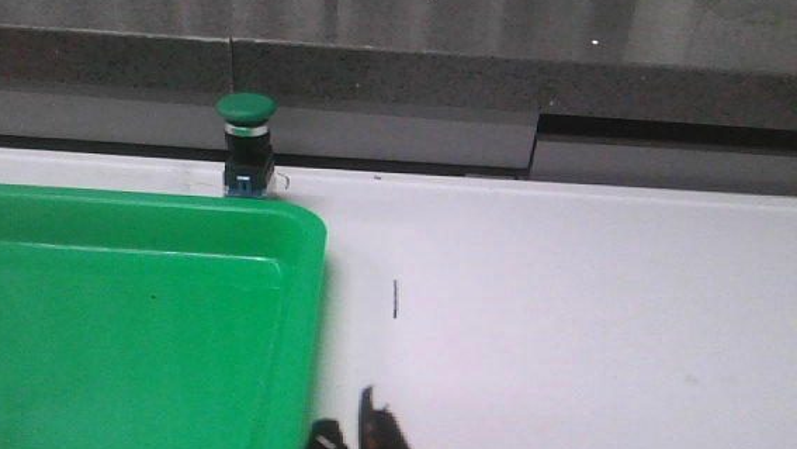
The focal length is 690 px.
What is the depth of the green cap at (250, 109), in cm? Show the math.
Actual size ≈ 3.7 cm
Edge pixels: (217, 109), (276, 109)
Apparent size = 276 − 217 = 59 px
Distance = focal length × actual size / apparent size = 690 × 3.7 / 59 = 43.3 cm
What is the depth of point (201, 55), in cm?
48.8
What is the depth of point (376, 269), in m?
0.43
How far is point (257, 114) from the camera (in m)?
0.43
